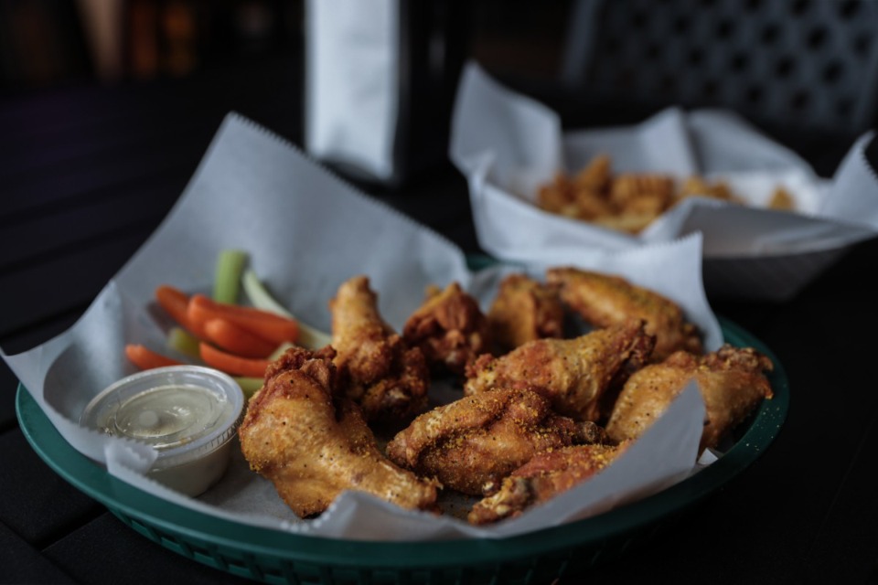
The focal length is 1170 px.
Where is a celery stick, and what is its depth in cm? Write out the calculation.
Location: (276, 307)
Edge pixels: (241, 278), (323, 346)
Size in pixels = sqrt((323 - 241)^2 + (346 - 278)^2) = 107 px
Real size ≈ 5.3 cm
Distance from the camera = focal length * real size / size in pixels = 1170 * 5.3 / 107 = 58.0 cm
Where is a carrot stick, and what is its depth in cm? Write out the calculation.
Location: (243, 319)
Edge pixels: (188, 304), (298, 333)
Size in pixels = sqrt((298 - 188)^2 + (333 - 304)^2) = 114 px
Real size ≈ 5.4 cm
Distance from the camera = focal length * real size / size in pixels = 1170 * 5.4 / 114 = 55.4 cm
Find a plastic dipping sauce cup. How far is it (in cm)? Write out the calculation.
Location: (175, 420)
Edge pixels: (94, 397), (231, 439)
Size in pixels = sqrt((231 - 94)^2 + (439 - 397)^2) = 143 px
Real size ≈ 5.9 cm
Distance from the camera = focal length * real size / size in pixels = 1170 * 5.9 / 143 = 48.3 cm
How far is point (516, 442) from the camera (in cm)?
46.4
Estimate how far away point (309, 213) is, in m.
0.622
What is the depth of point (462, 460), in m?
0.466
